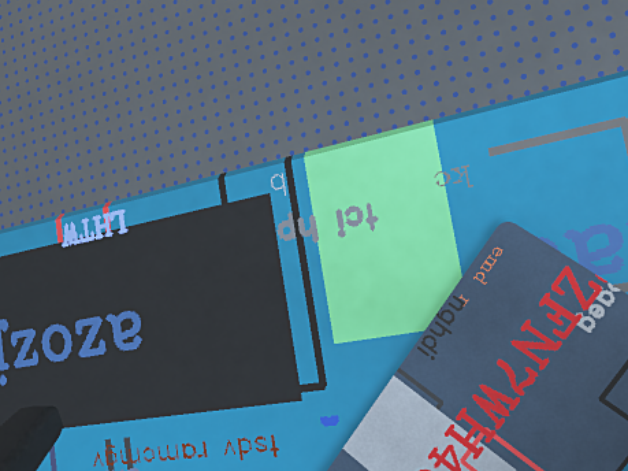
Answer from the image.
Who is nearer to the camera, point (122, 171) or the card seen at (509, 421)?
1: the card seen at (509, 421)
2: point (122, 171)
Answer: 1
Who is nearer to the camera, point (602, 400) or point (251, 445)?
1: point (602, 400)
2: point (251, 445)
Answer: 1
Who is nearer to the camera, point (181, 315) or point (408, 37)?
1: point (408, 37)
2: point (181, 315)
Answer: 2
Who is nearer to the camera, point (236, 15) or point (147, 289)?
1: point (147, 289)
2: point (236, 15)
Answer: 1
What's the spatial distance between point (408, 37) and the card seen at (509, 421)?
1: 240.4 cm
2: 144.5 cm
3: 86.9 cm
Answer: 3
